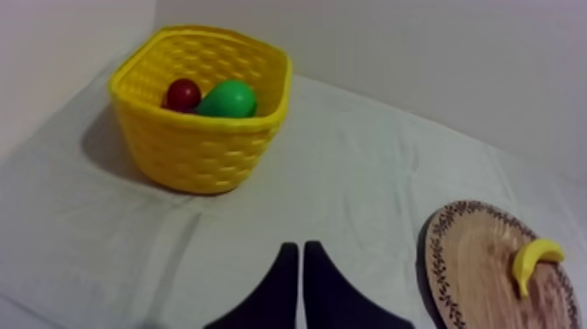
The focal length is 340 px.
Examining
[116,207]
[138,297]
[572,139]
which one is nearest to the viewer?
[138,297]

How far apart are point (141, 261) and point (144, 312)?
55 mm

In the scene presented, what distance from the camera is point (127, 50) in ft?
1.880

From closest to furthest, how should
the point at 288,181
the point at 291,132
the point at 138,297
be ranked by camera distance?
the point at 138,297
the point at 288,181
the point at 291,132

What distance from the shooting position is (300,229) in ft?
1.203

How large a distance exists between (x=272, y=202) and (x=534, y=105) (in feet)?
1.967

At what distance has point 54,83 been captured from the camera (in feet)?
1.294

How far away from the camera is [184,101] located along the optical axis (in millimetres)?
421

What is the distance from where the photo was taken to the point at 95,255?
0.281m

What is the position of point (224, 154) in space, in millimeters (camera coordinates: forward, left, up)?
(320, 66, 12)

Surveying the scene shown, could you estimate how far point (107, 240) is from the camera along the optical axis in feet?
0.979

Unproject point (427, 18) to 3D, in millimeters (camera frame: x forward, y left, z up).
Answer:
(540, -245, 271)

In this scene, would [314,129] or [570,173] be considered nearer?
[314,129]

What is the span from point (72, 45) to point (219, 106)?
0.869ft

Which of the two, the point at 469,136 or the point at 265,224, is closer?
the point at 265,224

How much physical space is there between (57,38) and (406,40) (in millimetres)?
586

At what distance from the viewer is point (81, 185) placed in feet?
1.110

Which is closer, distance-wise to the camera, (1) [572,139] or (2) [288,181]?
(2) [288,181]

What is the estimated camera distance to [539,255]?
0.377 m

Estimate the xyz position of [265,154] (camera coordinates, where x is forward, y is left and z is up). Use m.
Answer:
(0.452, 0.036, 0.017)

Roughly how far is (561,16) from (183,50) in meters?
0.700

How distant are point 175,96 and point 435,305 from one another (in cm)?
40.5

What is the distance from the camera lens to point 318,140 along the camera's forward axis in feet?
1.636
